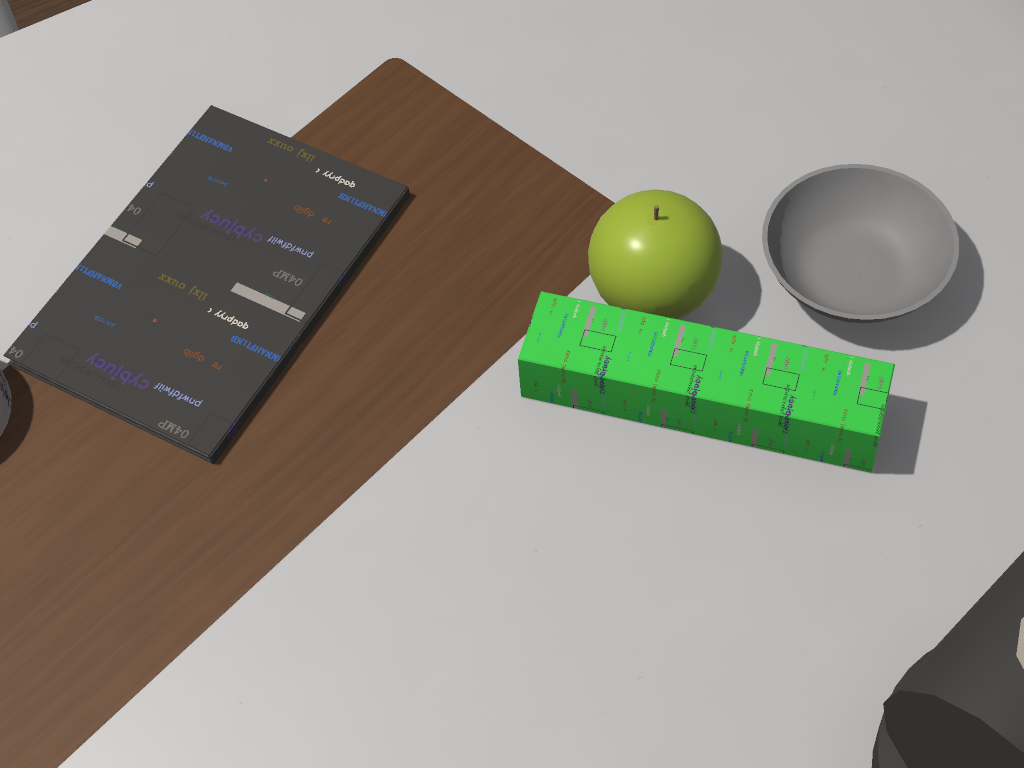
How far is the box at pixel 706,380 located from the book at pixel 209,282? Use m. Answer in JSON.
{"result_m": 0.300}

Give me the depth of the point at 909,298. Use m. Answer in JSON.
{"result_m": 1.009}

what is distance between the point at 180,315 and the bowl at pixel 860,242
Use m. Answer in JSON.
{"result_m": 0.398}

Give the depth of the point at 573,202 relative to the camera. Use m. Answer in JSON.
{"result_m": 1.073}

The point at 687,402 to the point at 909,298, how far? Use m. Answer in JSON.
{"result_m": 0.153}

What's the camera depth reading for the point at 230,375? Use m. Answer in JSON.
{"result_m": 1.006}

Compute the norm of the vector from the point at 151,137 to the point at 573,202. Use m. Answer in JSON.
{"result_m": 0.271}

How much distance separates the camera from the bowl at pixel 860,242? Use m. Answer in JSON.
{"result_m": 1.041}

